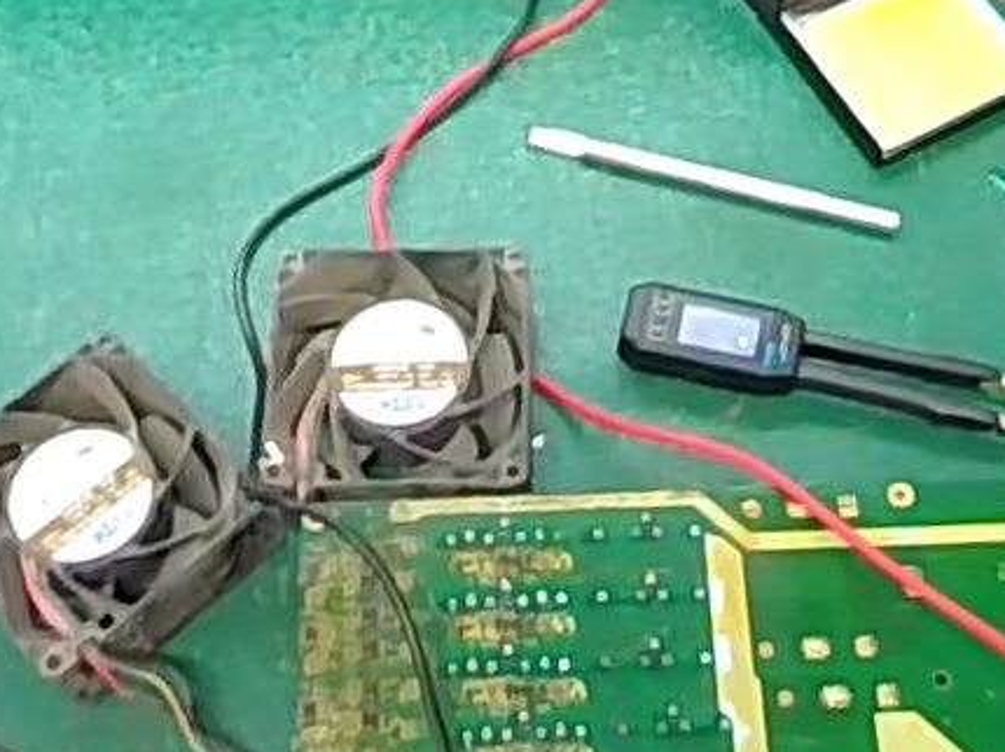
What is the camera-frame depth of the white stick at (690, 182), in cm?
54.6
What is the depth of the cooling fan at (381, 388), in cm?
48.7
